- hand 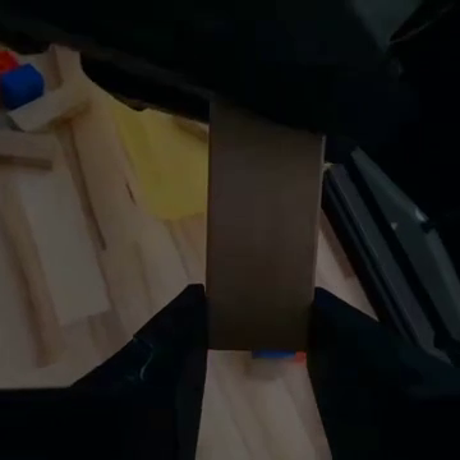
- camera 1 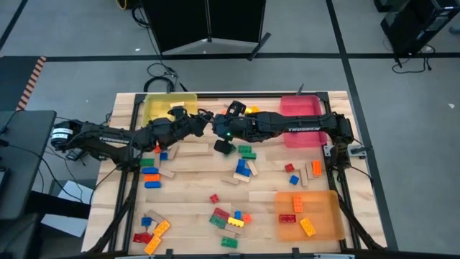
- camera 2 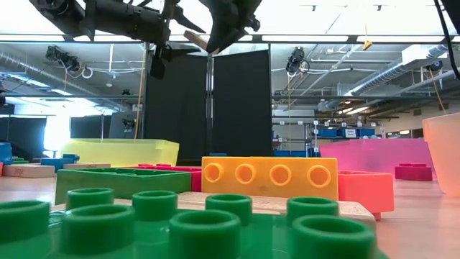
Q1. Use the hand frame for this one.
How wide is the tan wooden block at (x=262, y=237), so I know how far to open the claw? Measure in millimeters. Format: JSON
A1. {"estimate_mm": 25}

